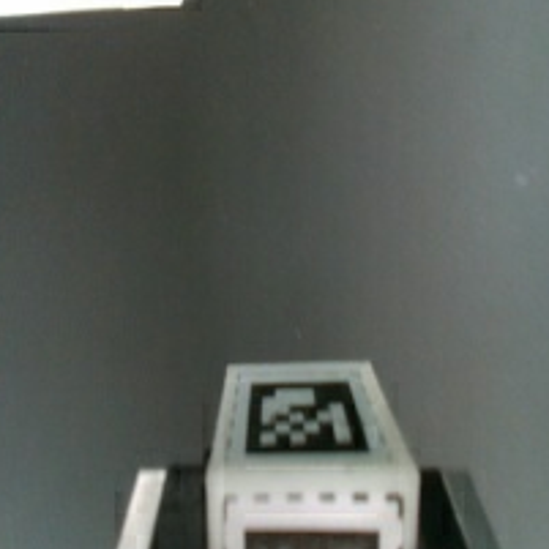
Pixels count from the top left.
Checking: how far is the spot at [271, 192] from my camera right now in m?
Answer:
About 0.141 m.
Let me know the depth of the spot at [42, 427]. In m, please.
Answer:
About 0.145 m.
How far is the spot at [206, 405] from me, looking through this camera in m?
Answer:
About 0.147 m.
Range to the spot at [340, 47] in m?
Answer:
About 0.138 m.
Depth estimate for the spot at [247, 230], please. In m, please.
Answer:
About 0.142 m.
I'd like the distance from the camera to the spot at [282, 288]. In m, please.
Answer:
About 0.144 m.
